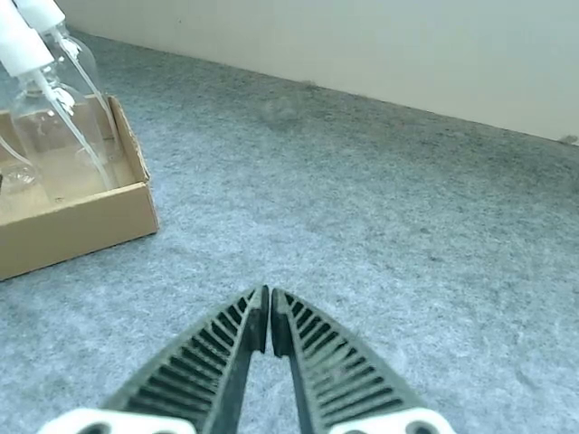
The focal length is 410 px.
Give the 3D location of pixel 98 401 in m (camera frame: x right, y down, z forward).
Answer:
(-0.094, 0.086, 0.190)

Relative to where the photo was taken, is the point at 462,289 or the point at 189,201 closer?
the point at 462,289

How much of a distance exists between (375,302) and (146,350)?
128mm

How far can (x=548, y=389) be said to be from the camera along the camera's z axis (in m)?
0.199

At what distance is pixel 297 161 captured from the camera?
349mm

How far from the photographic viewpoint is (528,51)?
355 mm

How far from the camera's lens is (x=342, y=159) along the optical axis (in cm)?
35.2

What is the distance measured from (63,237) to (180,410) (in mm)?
202

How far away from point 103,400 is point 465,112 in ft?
1.270

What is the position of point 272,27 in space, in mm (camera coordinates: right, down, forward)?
(-30, -211, 455)

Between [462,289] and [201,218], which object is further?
[201,218]

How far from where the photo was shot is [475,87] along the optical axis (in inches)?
15.42

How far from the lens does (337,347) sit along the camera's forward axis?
100 millimetres

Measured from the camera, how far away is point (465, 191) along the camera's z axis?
0.321 m

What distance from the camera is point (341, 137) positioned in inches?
14.95

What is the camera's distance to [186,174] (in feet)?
1.082

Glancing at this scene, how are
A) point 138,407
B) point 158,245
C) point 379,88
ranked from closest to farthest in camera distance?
1. point 138,407
2. point 158,245
3. point 379,88

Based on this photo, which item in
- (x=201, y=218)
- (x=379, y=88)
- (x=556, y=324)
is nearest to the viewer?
(x=556, y=324)

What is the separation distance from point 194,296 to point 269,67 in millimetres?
336

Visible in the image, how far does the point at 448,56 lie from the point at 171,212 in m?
0.292

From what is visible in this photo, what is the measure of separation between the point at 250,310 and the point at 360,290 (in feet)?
0.454

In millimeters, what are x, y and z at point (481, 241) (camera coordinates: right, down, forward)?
(124, 17, 278)

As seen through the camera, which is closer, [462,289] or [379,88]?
[462,289]
